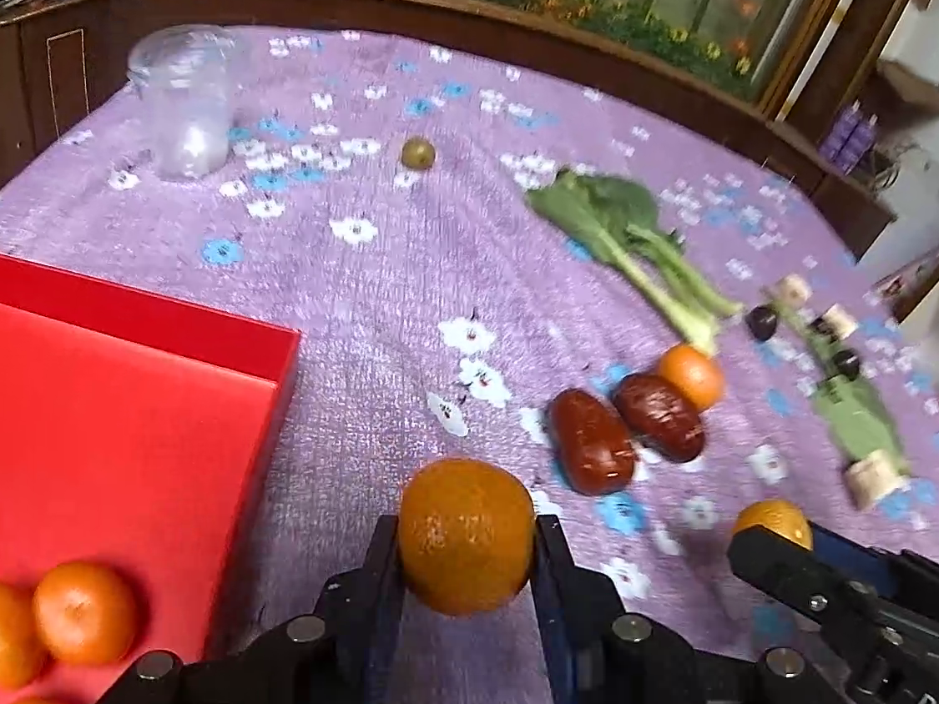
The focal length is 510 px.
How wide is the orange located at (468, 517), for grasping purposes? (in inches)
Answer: 1.1 in, roughly.
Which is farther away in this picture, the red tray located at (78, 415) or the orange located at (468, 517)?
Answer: the red tray
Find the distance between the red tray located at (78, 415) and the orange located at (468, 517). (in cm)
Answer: Close to 16.4 cm.
